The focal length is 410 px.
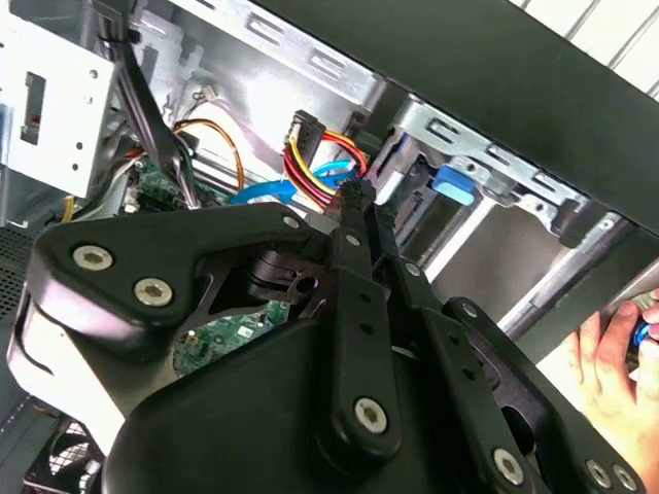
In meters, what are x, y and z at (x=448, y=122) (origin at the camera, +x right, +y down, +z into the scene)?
(0.042, -0.043, 0.143)

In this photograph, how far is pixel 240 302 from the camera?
0.11 metres

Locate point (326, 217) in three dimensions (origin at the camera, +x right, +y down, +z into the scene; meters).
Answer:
(0.000, -0.009, 0.135)

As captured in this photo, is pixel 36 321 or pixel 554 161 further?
pixel 554 161

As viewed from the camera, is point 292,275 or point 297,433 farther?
point 292,275

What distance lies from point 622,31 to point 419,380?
31.3 cm

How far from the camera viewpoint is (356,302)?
0.09 metres

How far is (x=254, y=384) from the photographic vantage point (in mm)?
68

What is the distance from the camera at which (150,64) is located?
0.785ft

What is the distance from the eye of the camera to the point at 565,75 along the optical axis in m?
0.13

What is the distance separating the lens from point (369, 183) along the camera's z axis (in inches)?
6.51

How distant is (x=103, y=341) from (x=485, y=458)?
0.211 feet

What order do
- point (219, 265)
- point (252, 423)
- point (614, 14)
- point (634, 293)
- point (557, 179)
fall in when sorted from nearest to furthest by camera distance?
point (252, 423) < point (219, 265) < point (557, 179) < point (614, 14) < point (634, 293)

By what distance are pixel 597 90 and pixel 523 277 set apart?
0.11 metres

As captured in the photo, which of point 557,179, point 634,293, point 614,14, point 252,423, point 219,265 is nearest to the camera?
point 252,423

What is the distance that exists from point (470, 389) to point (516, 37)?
109 mm

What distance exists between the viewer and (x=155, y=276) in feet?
0.24

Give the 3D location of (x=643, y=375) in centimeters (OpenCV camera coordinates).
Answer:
(27.0, 11.2, 34.6)

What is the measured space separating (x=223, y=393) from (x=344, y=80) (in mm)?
110

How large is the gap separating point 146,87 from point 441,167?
0.13 metres

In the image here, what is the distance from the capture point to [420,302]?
0.11 metres

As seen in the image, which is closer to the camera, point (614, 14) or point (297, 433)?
point (297, 433)

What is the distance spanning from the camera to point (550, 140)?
0.14m
